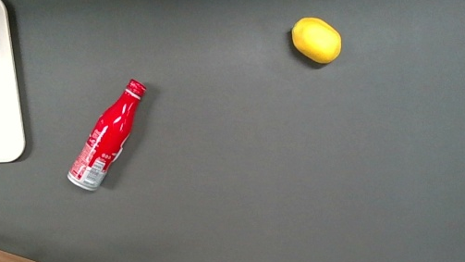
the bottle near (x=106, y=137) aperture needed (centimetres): 5
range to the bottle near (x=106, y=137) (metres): 0.54
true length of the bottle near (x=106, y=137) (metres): 0.19
